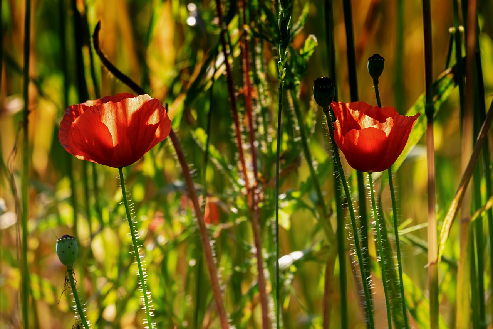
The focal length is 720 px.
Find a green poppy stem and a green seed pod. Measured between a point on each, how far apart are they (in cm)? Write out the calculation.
Green poppy stem: at (394, 219), depth: about 42.4 cm
Green seed pod: at (67, 250), depth: about 40.5 cm
Difference in the image plane: about 18.9 cm
Depth difference = 42.4 - 40.5 = 1.9 cm
Total distance = sqrt(difference in the image plane^2 + depth difference^2) = sqrt(18.9^2 + 1.9^2) = 19.0 cm
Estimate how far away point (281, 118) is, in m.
0.556
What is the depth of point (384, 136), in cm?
38.7
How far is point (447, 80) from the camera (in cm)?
52.1
